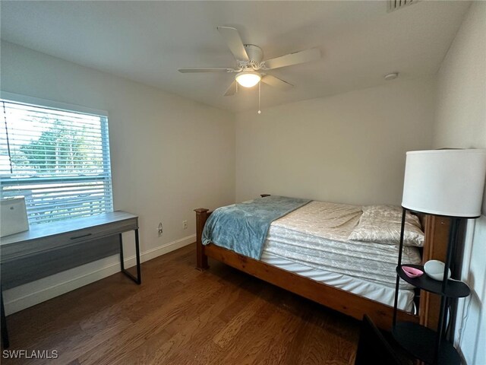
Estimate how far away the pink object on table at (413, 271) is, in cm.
116.4
